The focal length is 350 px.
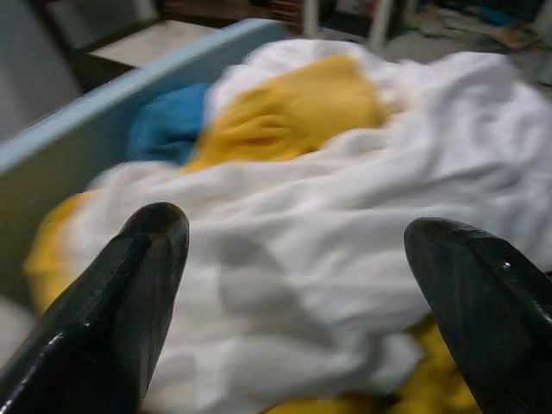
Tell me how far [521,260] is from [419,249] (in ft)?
0.10

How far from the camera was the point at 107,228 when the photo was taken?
0.16 meters

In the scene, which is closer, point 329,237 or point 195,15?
point 329,237

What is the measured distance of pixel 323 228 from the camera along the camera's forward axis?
13.6cm

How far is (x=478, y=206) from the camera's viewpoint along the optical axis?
16.1 centimetres

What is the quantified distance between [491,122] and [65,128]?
270 mm

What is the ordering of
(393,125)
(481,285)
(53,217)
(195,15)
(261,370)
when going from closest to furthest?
(481,285) < (261,370) < (393,125) < (53,217) < (195,15)

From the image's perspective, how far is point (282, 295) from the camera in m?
0.13

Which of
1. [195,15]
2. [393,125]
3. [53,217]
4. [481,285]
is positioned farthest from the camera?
[195,15]

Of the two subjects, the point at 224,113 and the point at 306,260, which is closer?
the point at 306,260

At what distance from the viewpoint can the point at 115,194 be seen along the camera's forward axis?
16.2cm

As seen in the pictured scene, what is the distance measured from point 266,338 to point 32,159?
0.20m

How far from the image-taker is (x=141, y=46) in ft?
2.88

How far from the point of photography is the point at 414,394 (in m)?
0.17

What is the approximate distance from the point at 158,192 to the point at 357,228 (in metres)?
0.09

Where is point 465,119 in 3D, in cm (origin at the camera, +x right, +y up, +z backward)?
(10.5, 5.0, -19.8)

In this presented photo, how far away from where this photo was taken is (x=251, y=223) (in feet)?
0.44

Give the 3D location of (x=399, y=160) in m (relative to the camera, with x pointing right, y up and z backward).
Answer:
(0.053, 0.021, -0.156)

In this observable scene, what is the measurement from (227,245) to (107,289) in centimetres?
7.5

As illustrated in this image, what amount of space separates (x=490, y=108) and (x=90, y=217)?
22.9cm

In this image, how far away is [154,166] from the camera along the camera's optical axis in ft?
0.57

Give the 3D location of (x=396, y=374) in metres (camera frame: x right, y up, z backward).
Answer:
(0.051, -0.073, -0.153)

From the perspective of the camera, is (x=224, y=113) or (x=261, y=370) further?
(x=224, y=113)
